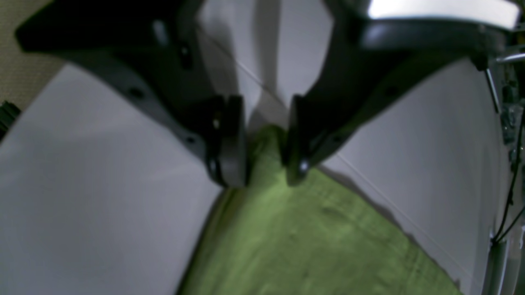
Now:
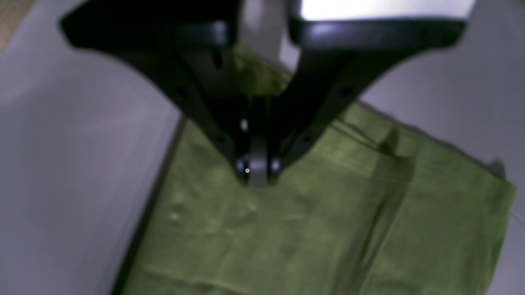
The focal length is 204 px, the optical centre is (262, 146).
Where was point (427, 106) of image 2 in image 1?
[394, 164]
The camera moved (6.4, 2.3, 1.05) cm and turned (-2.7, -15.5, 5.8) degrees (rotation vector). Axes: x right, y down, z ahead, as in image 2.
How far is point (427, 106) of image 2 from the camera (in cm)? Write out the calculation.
In image 1: (394, 164)
Lens distortion: too large to triangulate
Depth ≈ 16.9 cm
